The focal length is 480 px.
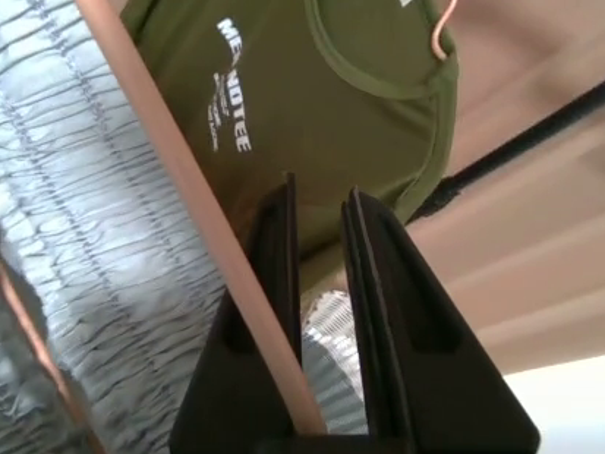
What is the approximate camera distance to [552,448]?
1.012m

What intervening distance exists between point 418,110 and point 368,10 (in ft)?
0.286

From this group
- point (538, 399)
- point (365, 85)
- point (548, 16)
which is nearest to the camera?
point (365, 85)

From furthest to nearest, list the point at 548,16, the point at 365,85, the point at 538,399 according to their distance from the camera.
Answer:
1. the point at 538,399
2. the point at 548,16
3. the point at 365,85

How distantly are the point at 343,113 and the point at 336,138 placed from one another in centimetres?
2.1

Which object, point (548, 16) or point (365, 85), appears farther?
point (548, 16)

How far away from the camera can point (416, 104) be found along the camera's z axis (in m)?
0.341

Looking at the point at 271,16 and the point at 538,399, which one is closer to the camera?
the point at 271,16

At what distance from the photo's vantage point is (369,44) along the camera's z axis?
358mm

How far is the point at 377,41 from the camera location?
35.5 cm

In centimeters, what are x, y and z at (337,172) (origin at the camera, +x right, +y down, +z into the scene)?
(2.9, -4.6, 39.6)

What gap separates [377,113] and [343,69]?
0.046 m

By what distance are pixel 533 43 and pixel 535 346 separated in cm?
73.8

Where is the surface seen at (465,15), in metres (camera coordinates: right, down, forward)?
(0.210, -0.274, 0.618)

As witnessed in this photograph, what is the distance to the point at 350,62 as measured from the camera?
367 millimetres

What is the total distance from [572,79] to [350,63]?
0.478m

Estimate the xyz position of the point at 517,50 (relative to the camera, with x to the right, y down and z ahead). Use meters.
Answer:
(0.294, -0.241, 0.653)

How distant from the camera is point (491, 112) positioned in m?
0.754

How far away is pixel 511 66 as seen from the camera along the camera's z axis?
67.6 cm

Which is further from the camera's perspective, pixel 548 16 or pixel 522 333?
pixel 522 333

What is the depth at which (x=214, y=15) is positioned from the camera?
49.6cm

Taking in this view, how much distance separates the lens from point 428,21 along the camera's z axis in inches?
13.15

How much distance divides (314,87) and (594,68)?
48.8 centimetres
